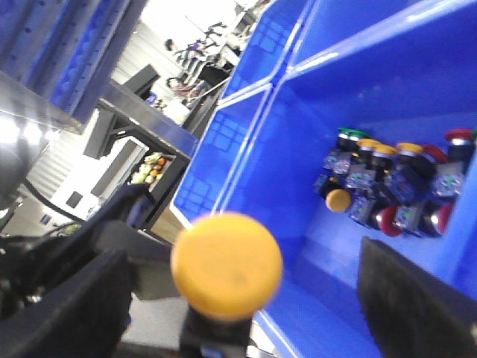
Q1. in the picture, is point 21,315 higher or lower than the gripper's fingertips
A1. Lower.

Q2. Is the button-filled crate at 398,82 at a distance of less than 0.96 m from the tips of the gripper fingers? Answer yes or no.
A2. Yes.

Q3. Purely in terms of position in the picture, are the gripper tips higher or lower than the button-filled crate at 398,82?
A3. Lower.

